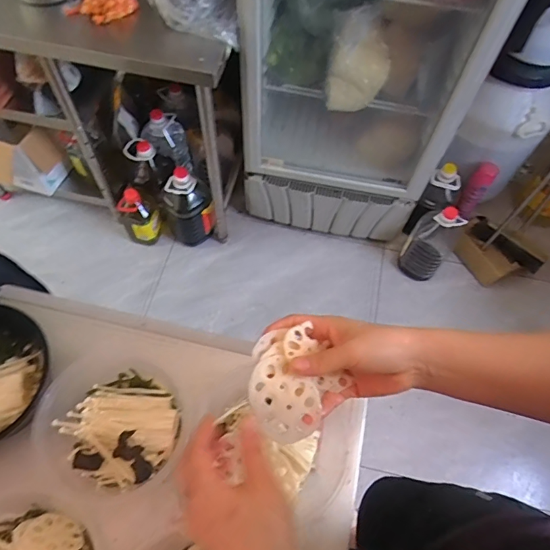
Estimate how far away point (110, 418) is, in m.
0.458
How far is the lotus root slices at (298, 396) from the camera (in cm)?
40.5
